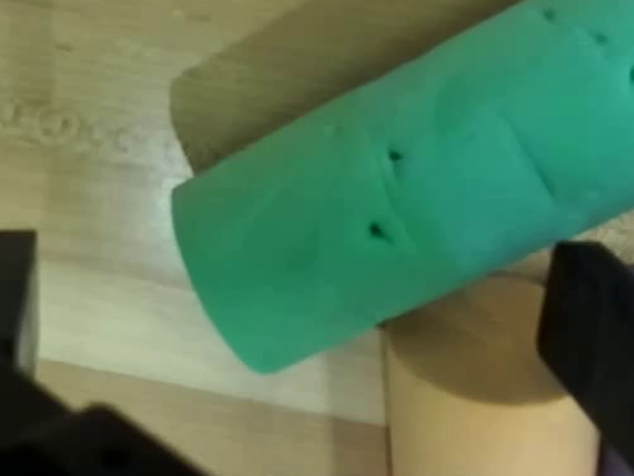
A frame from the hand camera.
[INFO] depth at the spot at [479, 57]: 15 cm.
[INFO] est. distance the spot at [15, 116] to the spot at [118, 396]: 7 cm.
[INFO] sensor-to-spot at [632, 52] distance: 14 cm.
